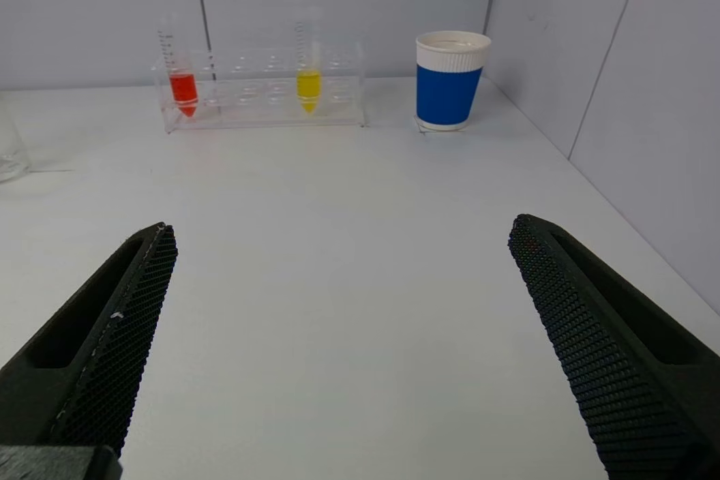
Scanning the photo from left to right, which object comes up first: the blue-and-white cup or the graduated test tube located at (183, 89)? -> The graduated test tube.
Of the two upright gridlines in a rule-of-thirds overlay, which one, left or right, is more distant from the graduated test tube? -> Right.
